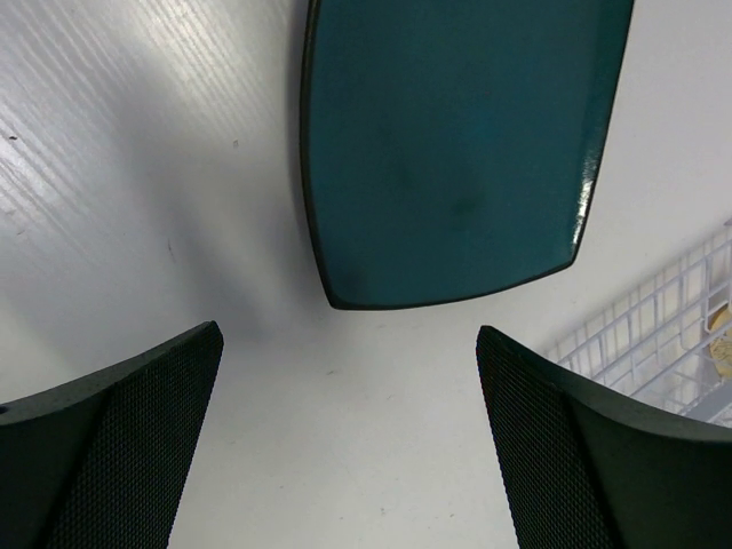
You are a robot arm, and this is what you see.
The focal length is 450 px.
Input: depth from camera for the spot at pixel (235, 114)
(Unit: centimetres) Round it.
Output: 19 cm
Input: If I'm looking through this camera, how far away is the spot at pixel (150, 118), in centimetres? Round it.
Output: 18 cm
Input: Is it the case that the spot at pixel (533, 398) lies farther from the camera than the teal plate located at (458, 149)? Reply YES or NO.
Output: NO
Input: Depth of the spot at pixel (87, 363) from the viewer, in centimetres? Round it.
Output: 21 cm
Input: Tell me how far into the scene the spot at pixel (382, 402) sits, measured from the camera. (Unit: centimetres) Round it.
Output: 29 cm
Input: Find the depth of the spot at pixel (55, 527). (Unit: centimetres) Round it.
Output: 7 cm
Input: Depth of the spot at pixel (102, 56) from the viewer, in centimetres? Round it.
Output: 17 cm
